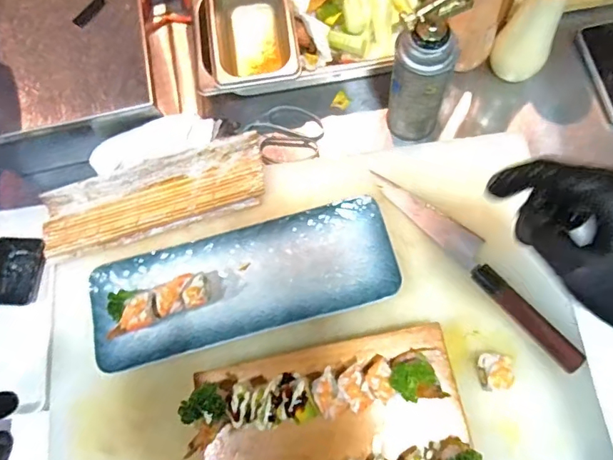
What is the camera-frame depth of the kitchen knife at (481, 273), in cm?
55.9
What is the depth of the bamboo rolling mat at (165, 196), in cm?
60.4
